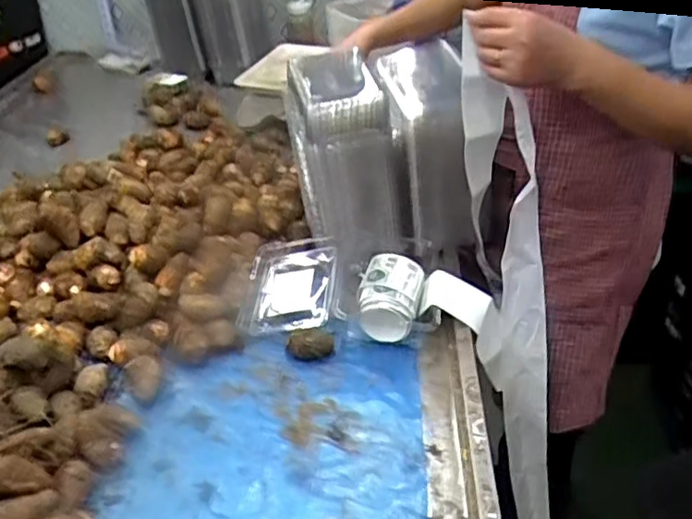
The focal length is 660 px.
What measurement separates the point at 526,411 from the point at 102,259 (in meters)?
0.610

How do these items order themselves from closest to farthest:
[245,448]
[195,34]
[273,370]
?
[245,448], [273,370], [195,34]

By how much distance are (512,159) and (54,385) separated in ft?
2.068

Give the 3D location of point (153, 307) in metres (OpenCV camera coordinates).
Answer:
(-0.246, 0.061, 0.840)

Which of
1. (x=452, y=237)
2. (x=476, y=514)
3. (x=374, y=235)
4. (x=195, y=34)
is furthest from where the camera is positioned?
(x=195, y=34)

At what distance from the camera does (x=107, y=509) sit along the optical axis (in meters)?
0.655

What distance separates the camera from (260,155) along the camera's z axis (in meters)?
1.251

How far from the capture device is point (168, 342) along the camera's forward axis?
819 millimetres

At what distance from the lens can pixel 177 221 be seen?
94.9 cm

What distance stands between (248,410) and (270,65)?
0.855 metres

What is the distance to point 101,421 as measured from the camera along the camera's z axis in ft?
2.287

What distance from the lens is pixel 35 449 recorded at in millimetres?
646

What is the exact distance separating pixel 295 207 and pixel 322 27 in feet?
2.231

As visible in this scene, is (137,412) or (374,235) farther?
(374,235)

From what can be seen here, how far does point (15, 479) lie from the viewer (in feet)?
1.998

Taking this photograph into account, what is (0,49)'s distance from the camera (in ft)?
5.331

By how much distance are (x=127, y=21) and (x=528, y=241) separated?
1.263 metres

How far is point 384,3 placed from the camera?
1.343 metres

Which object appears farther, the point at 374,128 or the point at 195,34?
the point at 195,34

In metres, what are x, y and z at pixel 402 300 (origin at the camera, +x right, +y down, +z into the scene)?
(0.069, 0.050, 0.800)

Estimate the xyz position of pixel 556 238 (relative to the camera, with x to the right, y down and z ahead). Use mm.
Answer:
(292, -29, 910)

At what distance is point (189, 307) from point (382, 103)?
1.175 feet

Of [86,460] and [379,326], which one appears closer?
[86,460]
